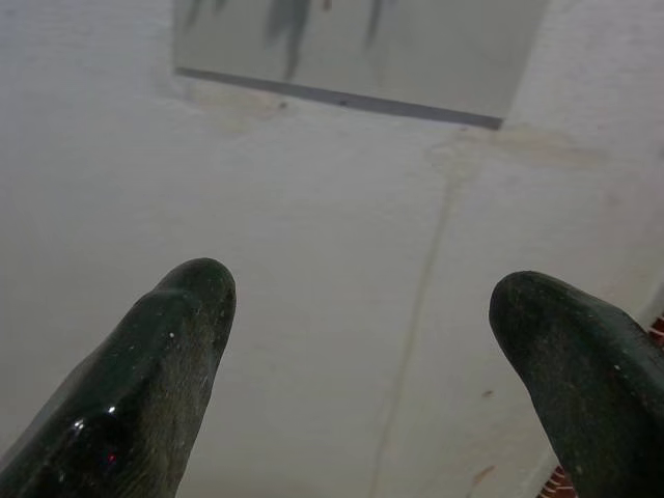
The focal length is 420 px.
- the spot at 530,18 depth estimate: 381 mm.
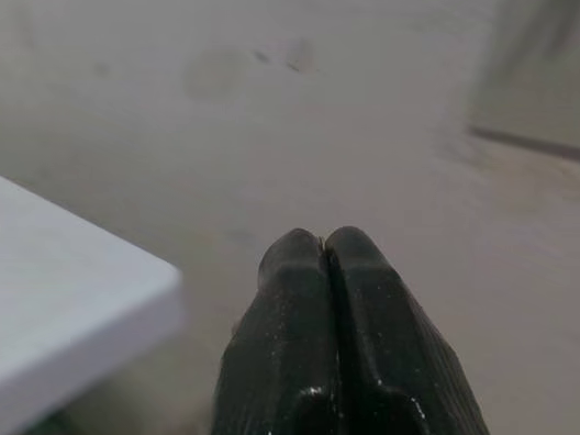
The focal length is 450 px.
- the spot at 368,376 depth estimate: 59 mm.
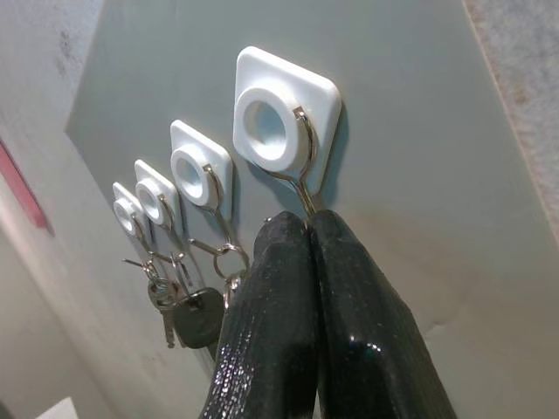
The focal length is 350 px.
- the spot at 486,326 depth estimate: 107 mm.
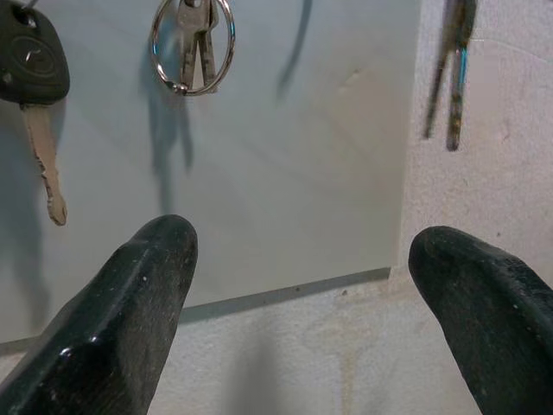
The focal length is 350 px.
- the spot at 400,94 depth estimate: 210 mm.
